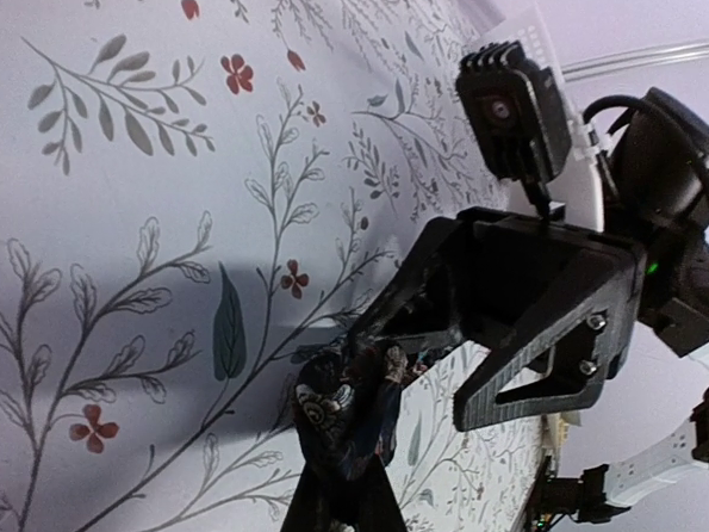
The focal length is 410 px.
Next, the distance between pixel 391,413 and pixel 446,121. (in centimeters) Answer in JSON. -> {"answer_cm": 28.4}
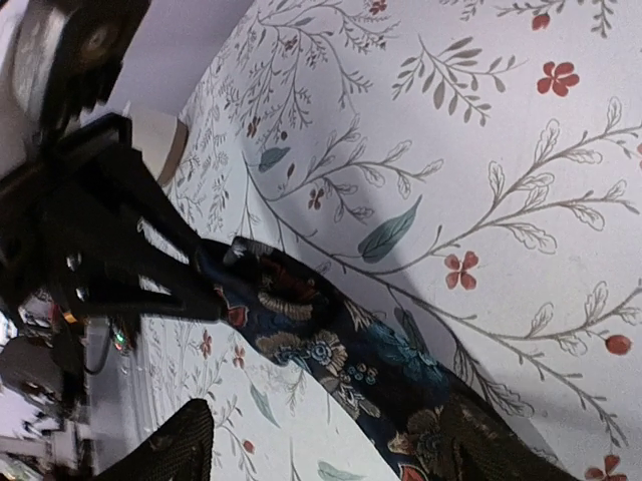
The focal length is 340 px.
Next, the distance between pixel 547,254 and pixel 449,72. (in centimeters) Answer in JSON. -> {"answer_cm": 8.7}
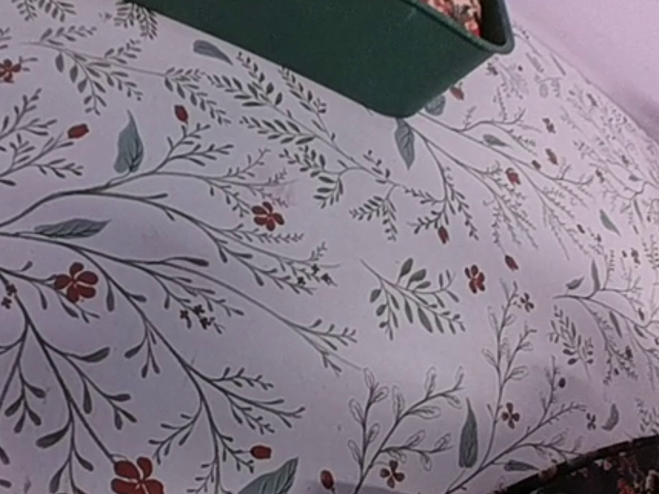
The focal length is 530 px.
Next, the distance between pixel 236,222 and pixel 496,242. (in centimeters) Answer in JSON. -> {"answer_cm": 17.0}
